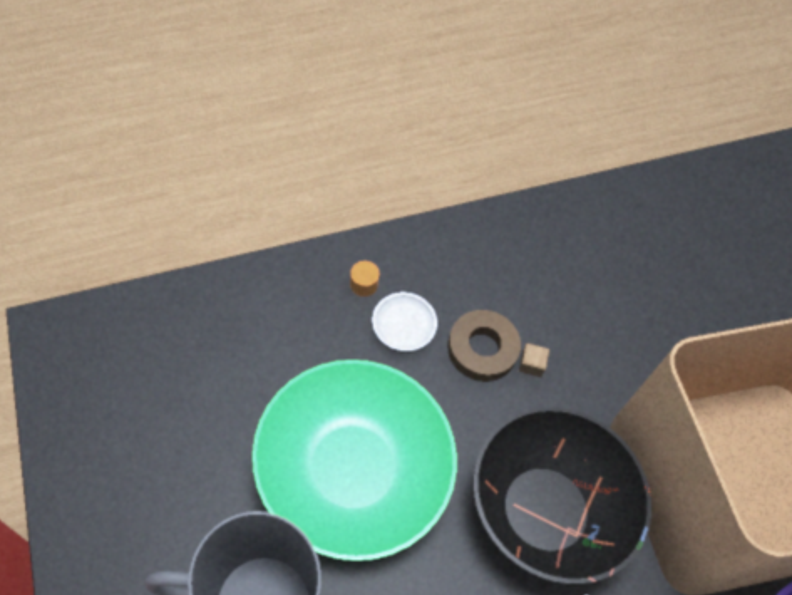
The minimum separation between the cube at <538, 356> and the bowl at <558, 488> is 0.060 m.
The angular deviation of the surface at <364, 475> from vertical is 90°.
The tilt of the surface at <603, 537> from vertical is 42°.
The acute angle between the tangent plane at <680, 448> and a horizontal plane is 90°.
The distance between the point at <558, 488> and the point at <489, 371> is 0.121 m.
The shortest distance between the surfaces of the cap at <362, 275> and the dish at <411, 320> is 0.015 m.
